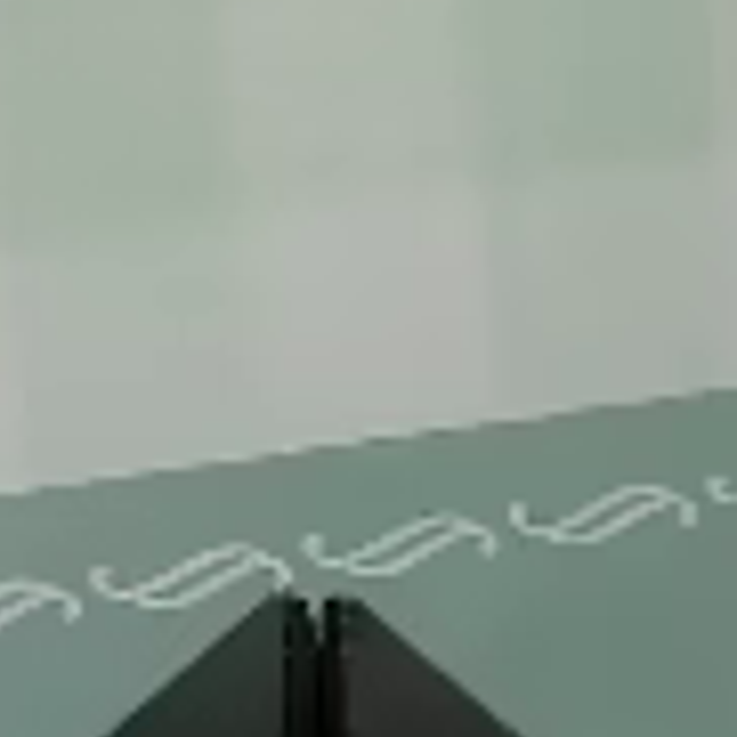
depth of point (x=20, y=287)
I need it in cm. Depth: 30.1 cm.
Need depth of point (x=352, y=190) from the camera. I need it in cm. The depth is 30.9 cm.
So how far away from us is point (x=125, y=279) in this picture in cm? 30.4 cm.
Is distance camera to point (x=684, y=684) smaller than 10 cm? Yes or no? No.
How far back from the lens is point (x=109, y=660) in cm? About 31.3 cm from the camera.
